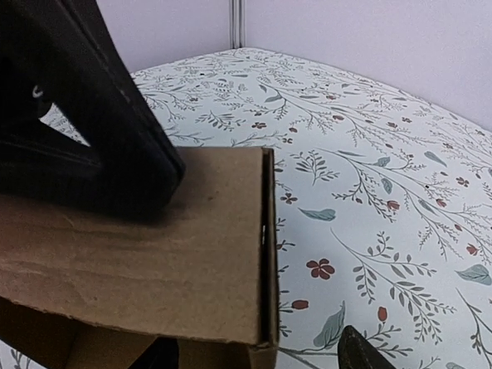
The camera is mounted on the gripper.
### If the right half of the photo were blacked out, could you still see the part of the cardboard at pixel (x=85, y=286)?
yes

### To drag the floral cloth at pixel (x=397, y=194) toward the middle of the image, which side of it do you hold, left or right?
left

